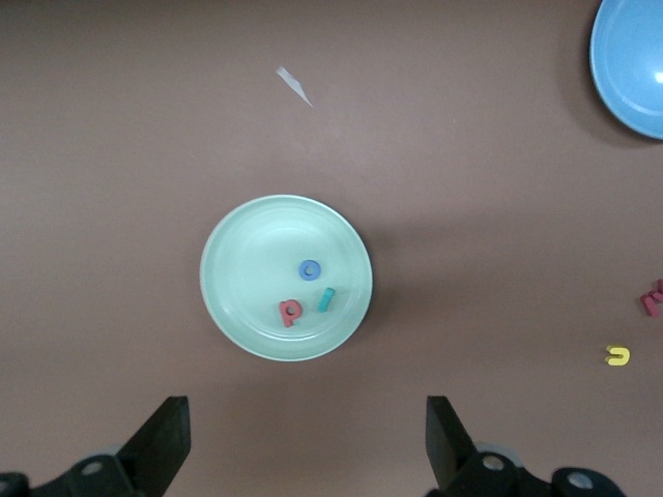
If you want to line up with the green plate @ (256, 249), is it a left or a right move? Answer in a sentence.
To grasp the green plate @ (256, 249), the jaws have to slide left.

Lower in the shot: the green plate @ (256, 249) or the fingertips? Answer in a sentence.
The fingertips are lower in the shot.

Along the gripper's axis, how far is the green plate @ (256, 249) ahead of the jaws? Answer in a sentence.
The remaining forward travel before the fingers are even with the green plate @ (256, 249) is 12 in.

